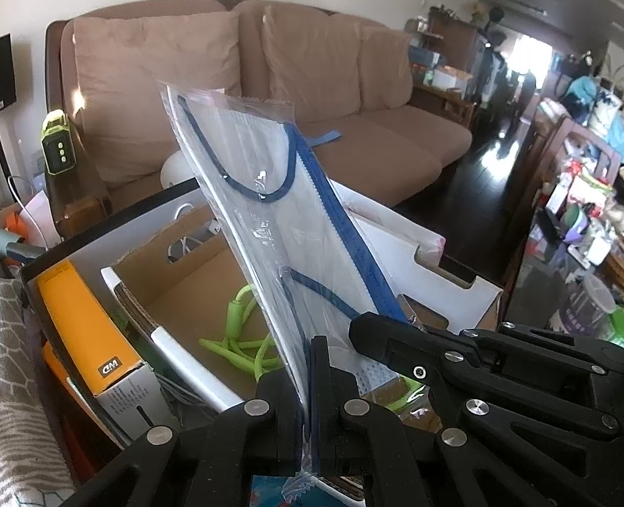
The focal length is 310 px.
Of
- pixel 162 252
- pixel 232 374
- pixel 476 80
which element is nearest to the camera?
pixel 232 374

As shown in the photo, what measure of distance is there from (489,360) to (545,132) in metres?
1.934

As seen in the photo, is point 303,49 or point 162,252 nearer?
point 162,252

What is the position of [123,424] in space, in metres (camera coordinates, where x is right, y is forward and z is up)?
(-0.119, 0.149, -0.107)

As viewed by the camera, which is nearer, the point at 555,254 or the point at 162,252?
the point at 162,252

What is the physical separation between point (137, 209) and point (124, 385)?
18.6 cm

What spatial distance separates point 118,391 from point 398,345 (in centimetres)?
14.9

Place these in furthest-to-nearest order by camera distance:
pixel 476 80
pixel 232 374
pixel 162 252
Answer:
pixel 476 80 > pixel 162 252 > pixel 232 374

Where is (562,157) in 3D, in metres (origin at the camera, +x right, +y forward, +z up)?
(1.176, 1.068, 0.467)

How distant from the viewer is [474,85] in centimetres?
231.7

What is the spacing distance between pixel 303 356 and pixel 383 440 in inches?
1.82

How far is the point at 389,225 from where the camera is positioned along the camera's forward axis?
11.62 inches

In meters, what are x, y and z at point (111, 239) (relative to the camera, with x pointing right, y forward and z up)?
(-0.185, 0.248, 0.015)

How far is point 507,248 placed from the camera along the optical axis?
154.3 centimetres

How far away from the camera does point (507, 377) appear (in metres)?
0.104

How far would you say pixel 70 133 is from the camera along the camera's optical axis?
415 mm

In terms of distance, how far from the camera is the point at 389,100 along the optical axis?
1.539 m

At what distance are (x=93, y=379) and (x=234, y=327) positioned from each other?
0.361 ft

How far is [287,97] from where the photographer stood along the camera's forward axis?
107.5cm

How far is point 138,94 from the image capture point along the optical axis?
0.656m

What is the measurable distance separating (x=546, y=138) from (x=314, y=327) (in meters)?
1.888

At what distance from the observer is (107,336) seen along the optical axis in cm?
15.8

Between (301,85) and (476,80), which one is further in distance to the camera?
(476,80)
